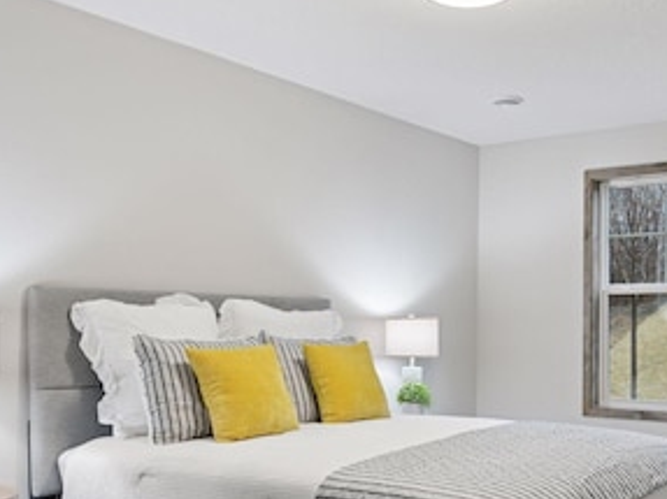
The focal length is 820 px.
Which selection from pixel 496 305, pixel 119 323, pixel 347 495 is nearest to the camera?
pixel 347 495

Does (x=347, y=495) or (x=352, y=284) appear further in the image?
(x=352, y=284)

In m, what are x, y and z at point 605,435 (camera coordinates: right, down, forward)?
(1.07, 0.73, 3.09)

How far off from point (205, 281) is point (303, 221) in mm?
764

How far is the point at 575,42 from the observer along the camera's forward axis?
3905mm

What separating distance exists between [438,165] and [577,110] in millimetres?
1104

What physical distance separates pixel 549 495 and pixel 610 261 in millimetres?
3615

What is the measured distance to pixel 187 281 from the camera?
420 centimetres

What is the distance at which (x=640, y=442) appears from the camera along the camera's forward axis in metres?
2.98

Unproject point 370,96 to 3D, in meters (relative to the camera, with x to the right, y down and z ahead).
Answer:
(0.24, -0.90, 4.99)

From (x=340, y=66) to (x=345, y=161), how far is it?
77cm

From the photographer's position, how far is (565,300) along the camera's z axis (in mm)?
5644

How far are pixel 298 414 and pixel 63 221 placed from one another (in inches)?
50.8

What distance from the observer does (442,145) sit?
5871mm

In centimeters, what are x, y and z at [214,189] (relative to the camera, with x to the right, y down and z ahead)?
(-57, -29, 436)

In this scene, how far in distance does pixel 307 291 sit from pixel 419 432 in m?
1.61

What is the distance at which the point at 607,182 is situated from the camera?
5571 mm

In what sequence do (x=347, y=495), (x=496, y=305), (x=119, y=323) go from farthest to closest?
(x=496, y=305)
(x=119, y=323)
(x=347, y=495)

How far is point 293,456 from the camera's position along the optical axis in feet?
9.40

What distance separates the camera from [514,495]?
2223 mm

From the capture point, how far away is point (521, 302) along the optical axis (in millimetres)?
5864

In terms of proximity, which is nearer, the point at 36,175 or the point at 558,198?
the point at 36,175

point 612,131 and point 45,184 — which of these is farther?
point 612,131
